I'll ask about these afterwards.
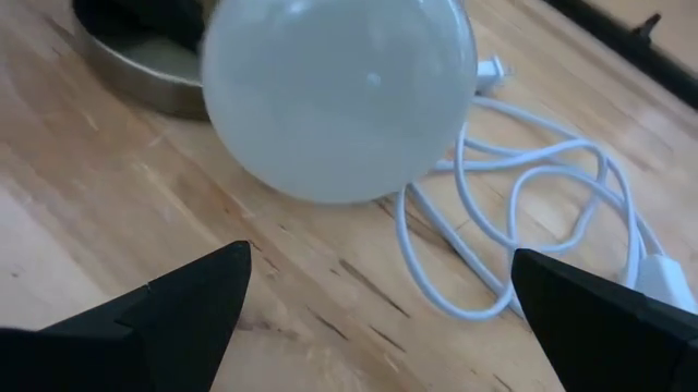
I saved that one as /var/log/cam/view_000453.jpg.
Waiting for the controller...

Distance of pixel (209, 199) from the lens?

About 14.6 centimeters

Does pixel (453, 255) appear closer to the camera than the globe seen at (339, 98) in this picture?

No

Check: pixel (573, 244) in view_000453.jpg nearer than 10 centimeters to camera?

No

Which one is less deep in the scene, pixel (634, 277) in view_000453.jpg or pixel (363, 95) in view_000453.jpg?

Pixel (363, 95) in view_000453.jpg

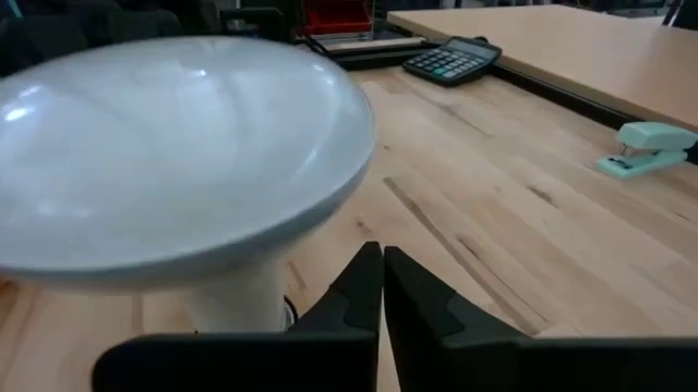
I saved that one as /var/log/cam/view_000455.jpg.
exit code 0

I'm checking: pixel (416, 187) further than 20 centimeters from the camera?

Yes

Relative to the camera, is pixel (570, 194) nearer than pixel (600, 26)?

Yes

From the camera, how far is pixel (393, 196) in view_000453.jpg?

About 18.0 centimeters

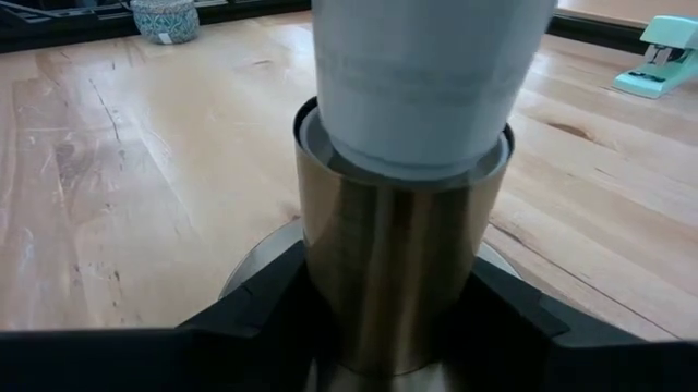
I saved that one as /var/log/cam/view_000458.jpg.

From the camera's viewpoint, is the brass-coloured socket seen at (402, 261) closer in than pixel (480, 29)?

No

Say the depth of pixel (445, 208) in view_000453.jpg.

About 19.0 centimeters

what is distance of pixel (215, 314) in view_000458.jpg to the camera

About 6.2 centimeters

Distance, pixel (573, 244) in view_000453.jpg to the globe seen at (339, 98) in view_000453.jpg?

About 17.1 centimeters

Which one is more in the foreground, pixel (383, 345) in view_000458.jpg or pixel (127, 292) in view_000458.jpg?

Pixel (383, 345) in view_000458.jpg

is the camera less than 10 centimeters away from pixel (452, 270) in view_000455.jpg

No

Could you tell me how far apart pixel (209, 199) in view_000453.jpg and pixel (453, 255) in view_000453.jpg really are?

About 11.5 centimeters

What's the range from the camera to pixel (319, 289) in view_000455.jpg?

About 19.5 centimeters

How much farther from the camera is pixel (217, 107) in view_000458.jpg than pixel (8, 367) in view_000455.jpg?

9.5 centimeters

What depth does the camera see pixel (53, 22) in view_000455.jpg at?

About 16.7 centimeters

